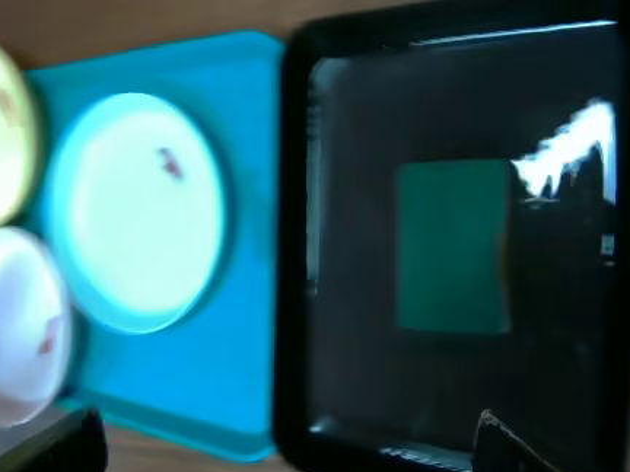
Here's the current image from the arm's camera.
Q1. In the direction the gripper is pointing, how far off is the sponge? Use inches. Format: JSON
A1. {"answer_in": 6.4}

Q2. How should I move, left or right, to get my gripper in line with the sponge? Format: JSON
A2. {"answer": "right"}

Q3. Distance the end effector must still advance to draw even with the black tray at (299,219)? Use inches. Format: JSON
A3. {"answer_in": 8.7}

